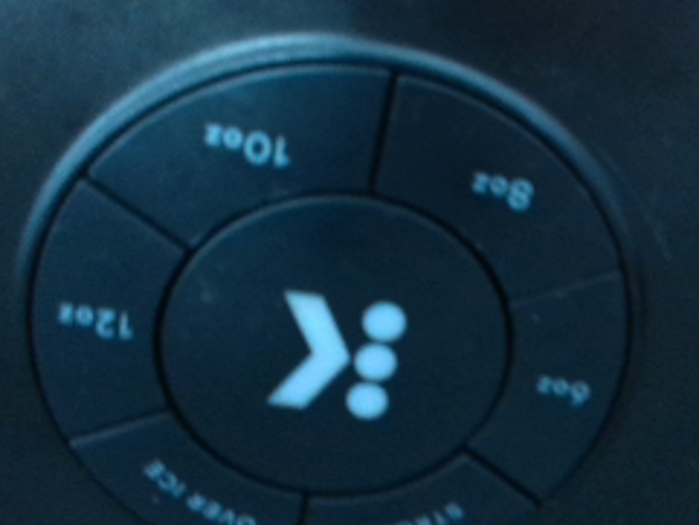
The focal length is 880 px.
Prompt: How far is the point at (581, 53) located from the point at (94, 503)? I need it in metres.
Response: 0.077 metres

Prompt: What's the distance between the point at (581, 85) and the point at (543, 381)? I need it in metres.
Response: 0.034 metres

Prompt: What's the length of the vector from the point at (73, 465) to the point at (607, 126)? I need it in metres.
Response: 0.072 metres

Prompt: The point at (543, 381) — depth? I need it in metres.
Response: 0.101 metres

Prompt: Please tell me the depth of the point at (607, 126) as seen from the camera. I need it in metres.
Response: 0.088 metres

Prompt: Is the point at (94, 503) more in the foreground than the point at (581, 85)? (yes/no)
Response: No

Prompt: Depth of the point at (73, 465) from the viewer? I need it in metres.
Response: 0.107 metres

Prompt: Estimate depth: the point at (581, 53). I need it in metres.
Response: 0.085 metres

